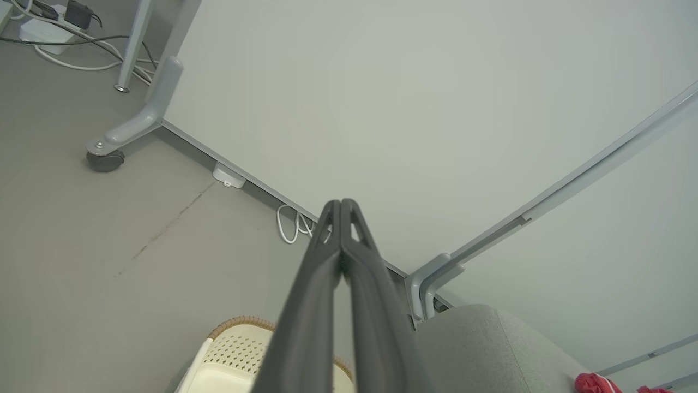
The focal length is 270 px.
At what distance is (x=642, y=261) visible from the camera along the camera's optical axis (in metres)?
0.866

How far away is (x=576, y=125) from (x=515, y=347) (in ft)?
1.798

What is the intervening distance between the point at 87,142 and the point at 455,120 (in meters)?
0.819

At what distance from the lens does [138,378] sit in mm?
399

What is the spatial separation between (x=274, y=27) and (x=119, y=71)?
0.618 m

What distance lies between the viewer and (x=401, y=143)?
27.45 inches

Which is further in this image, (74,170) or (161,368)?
(74,170)

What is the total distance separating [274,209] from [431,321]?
56.4cm

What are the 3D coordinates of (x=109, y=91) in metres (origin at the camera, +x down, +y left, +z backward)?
(-0.275, 0.685, -0.736)

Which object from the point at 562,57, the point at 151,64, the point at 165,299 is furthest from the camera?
the point at 151,64

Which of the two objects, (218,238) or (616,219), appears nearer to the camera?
(218,238)

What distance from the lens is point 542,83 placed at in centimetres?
60.1

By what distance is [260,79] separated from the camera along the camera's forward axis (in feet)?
2.068

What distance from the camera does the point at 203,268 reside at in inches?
23.04

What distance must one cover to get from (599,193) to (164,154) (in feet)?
4.025

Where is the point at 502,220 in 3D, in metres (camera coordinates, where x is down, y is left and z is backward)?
(0.102, -0.474, -0.815)

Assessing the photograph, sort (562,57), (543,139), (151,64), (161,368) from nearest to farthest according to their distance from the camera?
(161,368) → (562,57) → (543,139) → (151,64)

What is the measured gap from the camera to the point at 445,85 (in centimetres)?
61.7

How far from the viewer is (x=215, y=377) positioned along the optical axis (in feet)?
1.491

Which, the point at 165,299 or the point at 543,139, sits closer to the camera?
the point at 165,299

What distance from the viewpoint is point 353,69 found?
609mm

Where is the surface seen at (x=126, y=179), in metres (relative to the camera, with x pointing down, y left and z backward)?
(-0.020, 0.514, -0.600)

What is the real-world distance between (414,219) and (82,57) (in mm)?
1112
